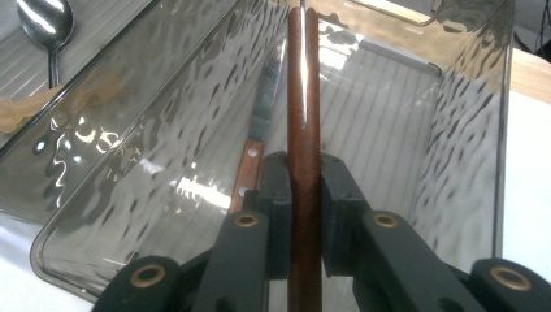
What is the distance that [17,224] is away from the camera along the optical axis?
0.165 m

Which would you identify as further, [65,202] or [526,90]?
[526,90]

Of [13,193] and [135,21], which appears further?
[135,21]

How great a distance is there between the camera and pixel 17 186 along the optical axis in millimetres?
116

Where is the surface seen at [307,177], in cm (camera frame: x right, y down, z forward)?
(1.0, 0.7, 8.9)

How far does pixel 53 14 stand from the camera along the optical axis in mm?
211

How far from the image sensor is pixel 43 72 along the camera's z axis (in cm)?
21.1

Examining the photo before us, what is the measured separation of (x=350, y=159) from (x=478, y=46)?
0.410 ft

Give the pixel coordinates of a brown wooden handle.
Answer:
[303,122]

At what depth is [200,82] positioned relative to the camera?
0.152 m

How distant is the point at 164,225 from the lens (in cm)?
17.1

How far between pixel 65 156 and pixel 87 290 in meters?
0.072

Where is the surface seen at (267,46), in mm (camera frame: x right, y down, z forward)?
(-6, -89, 228)

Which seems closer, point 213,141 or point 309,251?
point 309,251

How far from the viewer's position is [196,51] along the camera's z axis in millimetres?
137

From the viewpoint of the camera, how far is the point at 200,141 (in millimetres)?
185

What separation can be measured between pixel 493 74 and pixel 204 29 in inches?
7.48

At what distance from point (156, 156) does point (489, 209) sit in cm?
15.5
